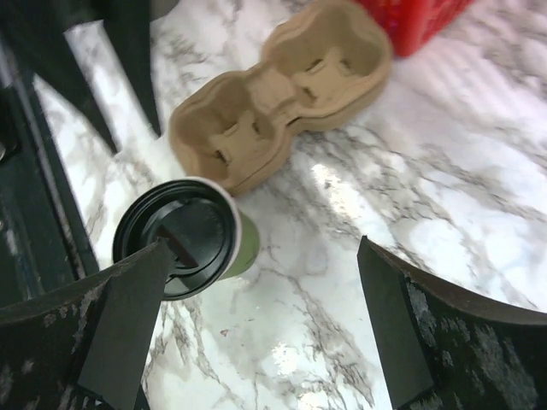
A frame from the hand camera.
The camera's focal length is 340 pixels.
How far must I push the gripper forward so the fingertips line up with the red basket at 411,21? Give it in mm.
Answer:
220mm
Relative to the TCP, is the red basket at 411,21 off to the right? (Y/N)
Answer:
Y
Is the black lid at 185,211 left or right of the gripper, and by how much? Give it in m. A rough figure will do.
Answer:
0.06m to the left
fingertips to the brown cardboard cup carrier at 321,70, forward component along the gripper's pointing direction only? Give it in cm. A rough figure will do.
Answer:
24cm
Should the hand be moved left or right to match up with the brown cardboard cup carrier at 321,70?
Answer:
right
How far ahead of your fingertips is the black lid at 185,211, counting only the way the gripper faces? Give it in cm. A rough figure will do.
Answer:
8cm
